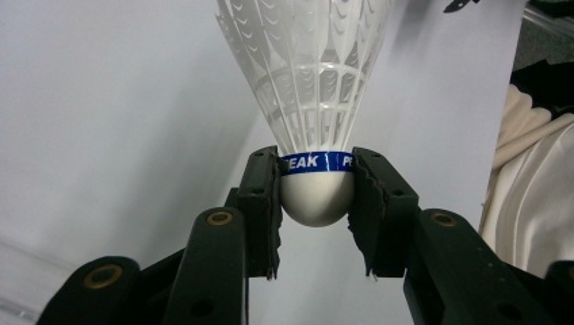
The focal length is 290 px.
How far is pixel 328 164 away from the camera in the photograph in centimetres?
8.5

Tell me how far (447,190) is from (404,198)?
21.0cm

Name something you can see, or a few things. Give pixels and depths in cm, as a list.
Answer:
- shuttlecock [307,102]: 8.5 cm

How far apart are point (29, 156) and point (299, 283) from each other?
0.22 meters

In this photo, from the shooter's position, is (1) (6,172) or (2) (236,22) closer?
(2) (236,22)

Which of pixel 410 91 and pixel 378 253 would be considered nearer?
pixel 378 253

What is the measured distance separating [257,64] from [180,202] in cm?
16.1

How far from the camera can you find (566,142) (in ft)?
1.02

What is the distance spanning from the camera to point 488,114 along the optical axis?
0.27 meters

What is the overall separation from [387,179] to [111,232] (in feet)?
0.67

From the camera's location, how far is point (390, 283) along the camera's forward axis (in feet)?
0.75

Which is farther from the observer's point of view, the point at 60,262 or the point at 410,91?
the point at 410,91

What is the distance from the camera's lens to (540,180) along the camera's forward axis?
29.2 cm

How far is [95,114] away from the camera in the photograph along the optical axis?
0.733 ft

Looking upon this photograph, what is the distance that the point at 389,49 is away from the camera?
0.27 meters

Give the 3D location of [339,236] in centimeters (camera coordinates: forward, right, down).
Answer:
(23.0, 4.1, 5.7)

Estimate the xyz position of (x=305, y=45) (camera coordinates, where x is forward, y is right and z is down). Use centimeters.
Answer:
(8.2, 0.5, -3.3)

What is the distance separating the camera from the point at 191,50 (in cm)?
24.5
